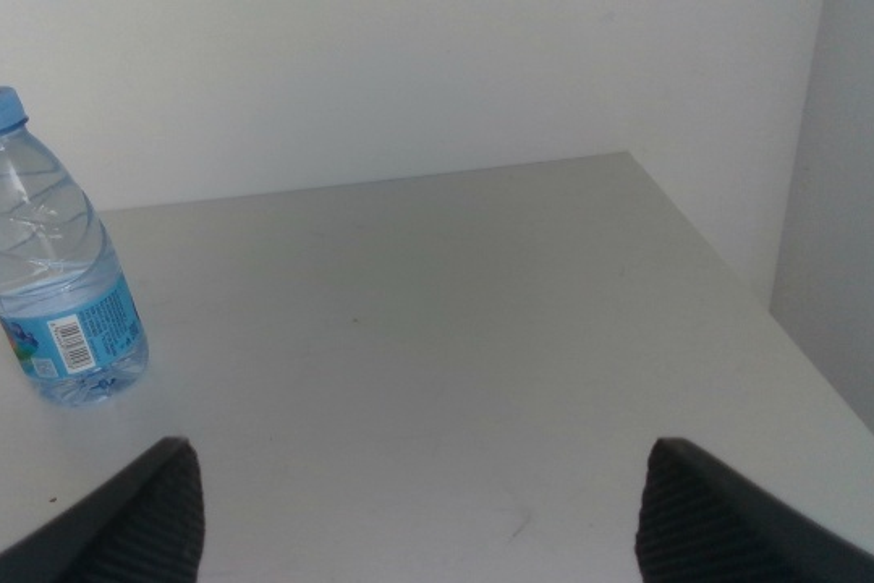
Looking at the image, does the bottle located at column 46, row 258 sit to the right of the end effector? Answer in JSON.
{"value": false}
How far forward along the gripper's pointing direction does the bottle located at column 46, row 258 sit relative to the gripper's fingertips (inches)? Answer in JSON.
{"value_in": 9}
